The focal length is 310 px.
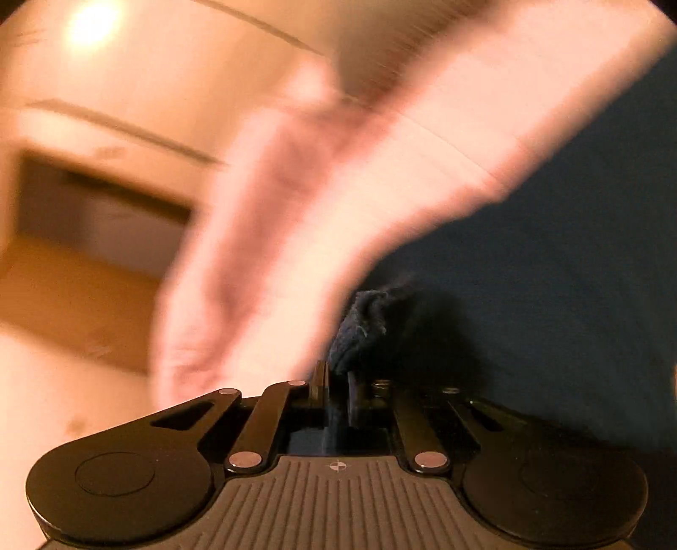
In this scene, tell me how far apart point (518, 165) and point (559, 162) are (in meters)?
0.03

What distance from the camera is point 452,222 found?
0.670ft

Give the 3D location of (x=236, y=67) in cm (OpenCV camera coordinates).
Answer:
(-54.5, -127.8, 138.7)

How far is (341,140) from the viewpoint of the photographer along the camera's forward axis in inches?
14.08

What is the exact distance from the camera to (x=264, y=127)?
1.377 feet

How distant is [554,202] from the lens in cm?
14.0

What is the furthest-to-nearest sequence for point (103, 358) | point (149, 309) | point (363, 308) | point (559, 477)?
point (149, 309)
point (103, 358)
point (363, 308)
point (559, 477)

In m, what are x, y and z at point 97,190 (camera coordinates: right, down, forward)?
(-2.121, -0.924, 2.142)

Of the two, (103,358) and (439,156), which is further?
(103,358)

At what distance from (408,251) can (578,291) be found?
13.3 centimetres

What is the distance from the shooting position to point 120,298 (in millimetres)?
1816

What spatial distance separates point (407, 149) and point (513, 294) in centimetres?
18.8

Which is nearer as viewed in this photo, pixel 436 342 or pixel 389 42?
pixel 436 342

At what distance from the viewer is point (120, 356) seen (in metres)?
1.60

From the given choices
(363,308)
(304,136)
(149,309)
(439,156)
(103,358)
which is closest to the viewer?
(363,308)

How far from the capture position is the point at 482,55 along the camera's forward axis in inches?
8.19

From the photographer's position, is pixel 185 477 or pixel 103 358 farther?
pixel 103 358

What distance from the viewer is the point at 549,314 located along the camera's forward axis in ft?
0.42

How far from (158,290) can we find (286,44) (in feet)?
6.16

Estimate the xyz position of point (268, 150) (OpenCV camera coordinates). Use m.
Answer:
(-0.090, -0.198, 0.401)

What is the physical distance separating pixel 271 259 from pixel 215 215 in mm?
138

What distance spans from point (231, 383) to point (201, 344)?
10.5 centimetres

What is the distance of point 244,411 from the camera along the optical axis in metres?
0.08
